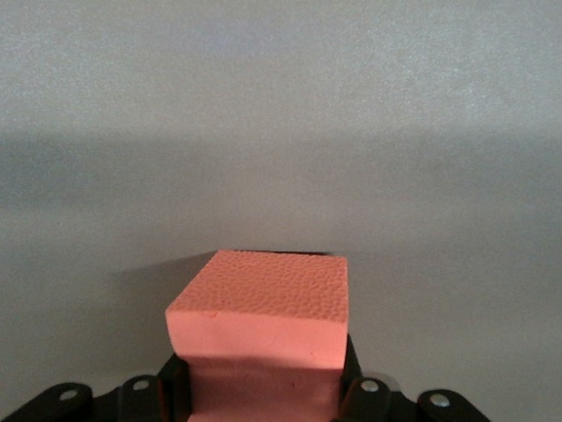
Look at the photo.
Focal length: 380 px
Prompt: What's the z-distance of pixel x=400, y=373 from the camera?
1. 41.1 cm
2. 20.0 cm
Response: 2.

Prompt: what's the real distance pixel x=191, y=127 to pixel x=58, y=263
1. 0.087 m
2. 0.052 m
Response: 1.

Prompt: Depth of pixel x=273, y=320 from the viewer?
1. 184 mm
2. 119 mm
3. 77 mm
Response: 2.

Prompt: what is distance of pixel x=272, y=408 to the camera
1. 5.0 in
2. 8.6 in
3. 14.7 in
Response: 1.

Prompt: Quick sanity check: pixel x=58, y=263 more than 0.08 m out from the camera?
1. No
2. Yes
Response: 2.

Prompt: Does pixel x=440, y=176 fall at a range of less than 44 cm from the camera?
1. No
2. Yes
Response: 2.

